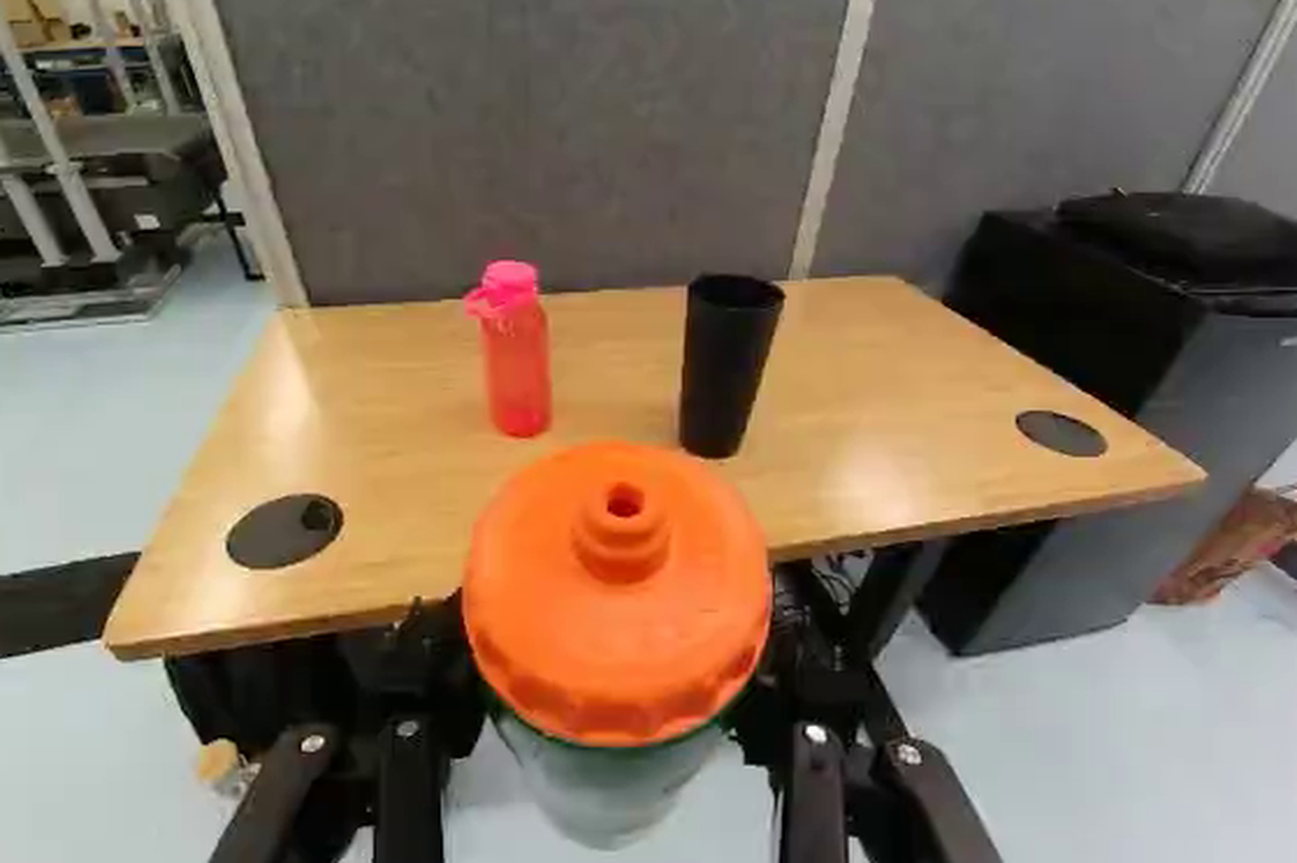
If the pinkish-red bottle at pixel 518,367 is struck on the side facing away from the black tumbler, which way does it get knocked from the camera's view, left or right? Right.
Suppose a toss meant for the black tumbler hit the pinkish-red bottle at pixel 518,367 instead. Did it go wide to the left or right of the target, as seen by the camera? Left.
